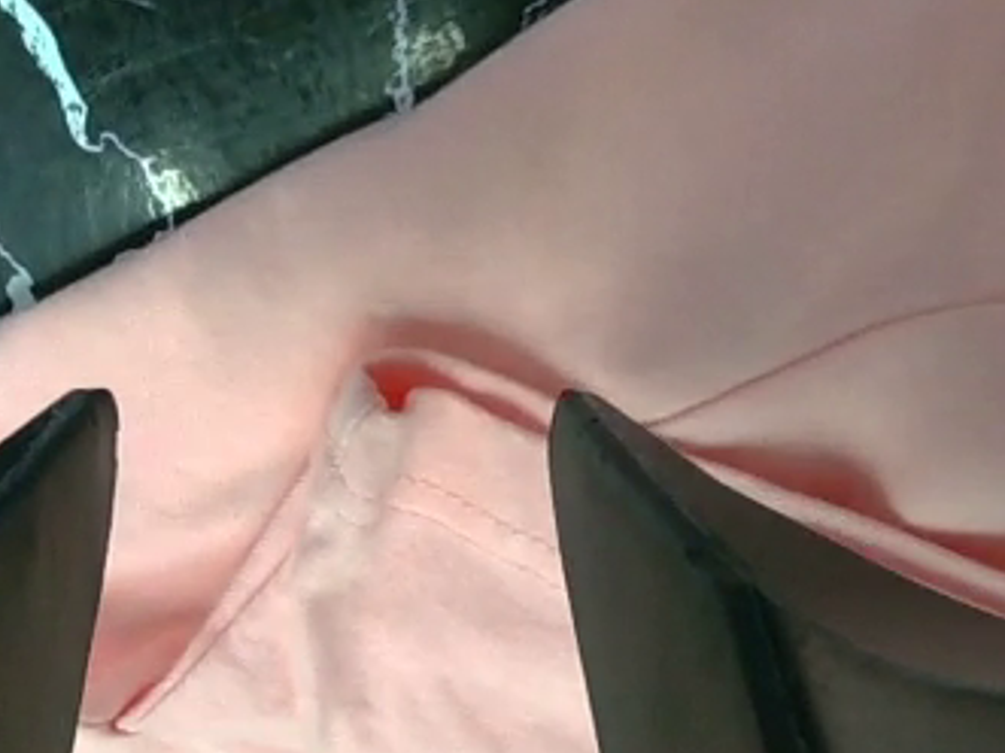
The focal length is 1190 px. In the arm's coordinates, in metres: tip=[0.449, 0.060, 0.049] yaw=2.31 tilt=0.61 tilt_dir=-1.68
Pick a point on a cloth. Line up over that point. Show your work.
Cloth: at (894, 192)
Spot straight below the gripper: (412, 328)
Offset right in the picture ≈ 0.060 m
Offset up in the picture ≈ 0.029 m
Picture right, in the arm's axes = (cos(yaw), sin(yaw)) = (cos(2.31), sin(2.31)) = (-0.674, 0.739)
Picture up, in the arm's axes = (-sin(yaw), cos(yaw)) = (-0.739, -0.674)
Move = offset right × picture right + offset up × picture up = 0.060 × (-0.674, 0.739) + 0.029 × (-0.739, -0.674) = (-0.062, 0.025) m
New position = tip + move = (0.449, 0.060) + (-0.062, 0.025) = (0.387, 0.085) m
Distance to move = √((-0.062)² + 0.025²) = 0.067 m
Lined up before moving (within 0.02 m)? 0.067 ≥ 0.02, so no
